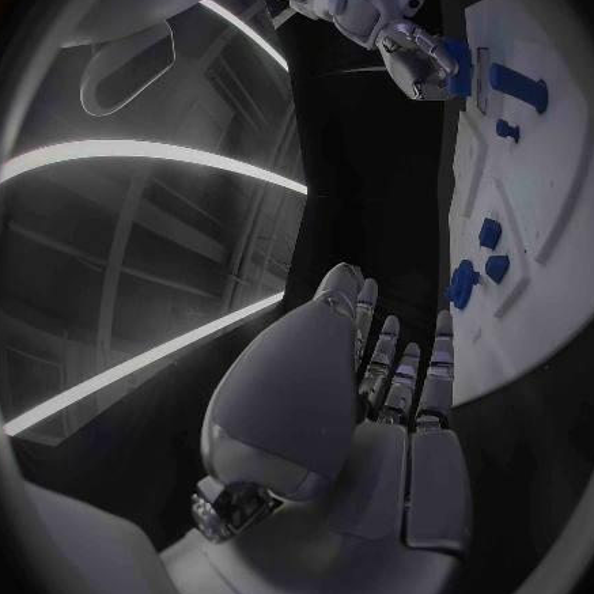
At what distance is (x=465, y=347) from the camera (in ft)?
0.527

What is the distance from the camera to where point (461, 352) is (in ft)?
0.558

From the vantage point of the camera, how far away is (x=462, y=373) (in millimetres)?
153

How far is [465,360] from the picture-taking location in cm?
15.3

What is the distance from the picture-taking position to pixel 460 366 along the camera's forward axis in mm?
165
